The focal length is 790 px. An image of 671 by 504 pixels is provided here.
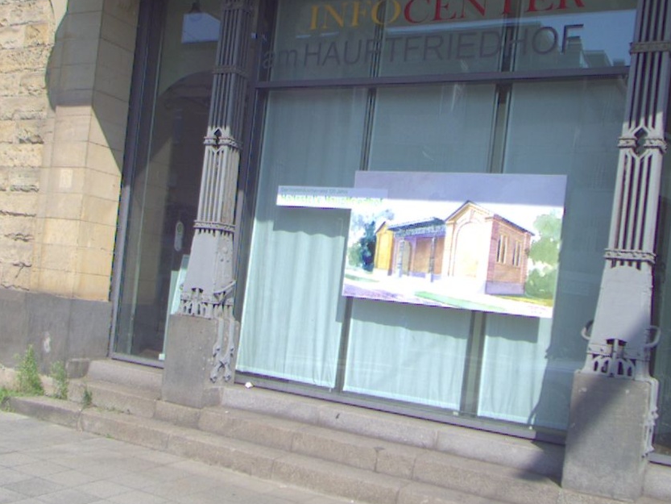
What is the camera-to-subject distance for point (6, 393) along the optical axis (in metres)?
7.57

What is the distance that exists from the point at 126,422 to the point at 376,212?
8.75 feet

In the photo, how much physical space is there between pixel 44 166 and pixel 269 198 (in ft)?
7.64

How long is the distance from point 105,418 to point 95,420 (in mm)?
102

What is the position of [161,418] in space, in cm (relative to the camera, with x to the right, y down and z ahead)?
(-149, 137, 666)

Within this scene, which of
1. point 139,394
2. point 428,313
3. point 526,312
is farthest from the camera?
point 139,394

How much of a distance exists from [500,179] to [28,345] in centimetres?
468

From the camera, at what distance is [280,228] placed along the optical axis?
724cm

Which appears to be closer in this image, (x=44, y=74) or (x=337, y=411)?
(x=337, y=411)

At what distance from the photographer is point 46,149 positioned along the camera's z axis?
7.75m

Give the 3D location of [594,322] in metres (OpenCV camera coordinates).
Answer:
(1.87, 0.49, 5.77)

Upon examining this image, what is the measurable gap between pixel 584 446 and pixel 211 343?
3052 millimetres

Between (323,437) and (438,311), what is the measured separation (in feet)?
4.46

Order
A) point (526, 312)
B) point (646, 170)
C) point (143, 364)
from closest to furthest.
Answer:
point (646, 170), point (526, 312), point (143, 364)

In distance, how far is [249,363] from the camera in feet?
23.6

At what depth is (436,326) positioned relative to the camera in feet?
21.1

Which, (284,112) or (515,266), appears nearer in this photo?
(515,266)

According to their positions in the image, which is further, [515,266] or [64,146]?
[64,146]

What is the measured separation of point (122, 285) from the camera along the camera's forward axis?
7.77 meters

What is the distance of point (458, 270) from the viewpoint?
6.14 metres

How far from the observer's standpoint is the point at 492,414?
20.0ft

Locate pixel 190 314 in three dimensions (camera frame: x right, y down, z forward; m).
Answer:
(-1.24, 0.51, 6.73)

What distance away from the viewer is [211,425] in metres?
6.38
